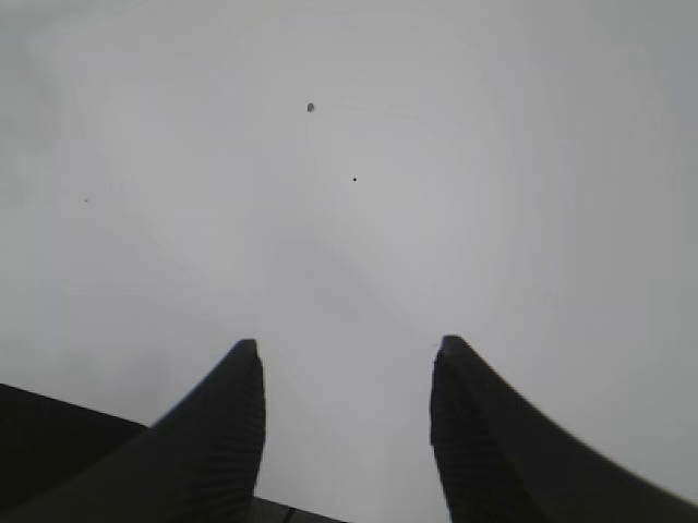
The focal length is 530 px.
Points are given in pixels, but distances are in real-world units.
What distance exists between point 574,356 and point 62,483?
0.350 metres

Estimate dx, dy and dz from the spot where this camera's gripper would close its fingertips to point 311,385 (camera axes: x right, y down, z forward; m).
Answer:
(-0.026, 0.072, 0.239)

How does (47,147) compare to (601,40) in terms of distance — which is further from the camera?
(601,40)

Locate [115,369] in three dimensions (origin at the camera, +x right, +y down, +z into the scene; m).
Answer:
(-0.152, 0.083, 0.347)

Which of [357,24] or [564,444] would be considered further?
[357,24]

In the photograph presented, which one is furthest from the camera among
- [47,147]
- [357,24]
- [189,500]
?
[357,24]

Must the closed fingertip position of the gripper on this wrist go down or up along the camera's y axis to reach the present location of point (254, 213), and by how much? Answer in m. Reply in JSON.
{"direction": "up", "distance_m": 0.044}

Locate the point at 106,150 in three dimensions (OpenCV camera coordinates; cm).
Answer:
(-16.0, -5.9, 35.3)

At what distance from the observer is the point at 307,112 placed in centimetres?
37.0

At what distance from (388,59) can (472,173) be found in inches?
3.94

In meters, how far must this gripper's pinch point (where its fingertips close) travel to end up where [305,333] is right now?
0.245

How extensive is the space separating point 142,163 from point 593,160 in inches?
12.45

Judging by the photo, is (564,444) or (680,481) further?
(680,481)

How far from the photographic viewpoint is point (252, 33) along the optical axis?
0.368 m

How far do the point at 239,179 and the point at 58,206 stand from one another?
4.55 inches

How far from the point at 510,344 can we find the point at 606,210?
0.120 m

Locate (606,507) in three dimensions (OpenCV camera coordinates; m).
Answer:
(0.029, 0.030, 0.061)

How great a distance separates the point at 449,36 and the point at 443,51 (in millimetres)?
12

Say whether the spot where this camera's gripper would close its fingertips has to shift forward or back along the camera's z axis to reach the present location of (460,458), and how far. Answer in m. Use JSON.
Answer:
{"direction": "back", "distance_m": 0.025}

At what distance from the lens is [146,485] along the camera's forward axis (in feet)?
0.219

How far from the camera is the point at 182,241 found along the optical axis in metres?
0.356

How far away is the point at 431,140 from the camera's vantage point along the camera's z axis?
379 millimetres

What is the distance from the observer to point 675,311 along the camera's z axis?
15.45 inches

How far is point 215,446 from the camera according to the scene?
0.079 metres

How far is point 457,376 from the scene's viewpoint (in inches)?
3.79

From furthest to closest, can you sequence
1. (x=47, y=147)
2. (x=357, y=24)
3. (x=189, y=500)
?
(x=357, y=24) > (x=47, y=147) > (x=189, y=500)

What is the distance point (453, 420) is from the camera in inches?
3.93
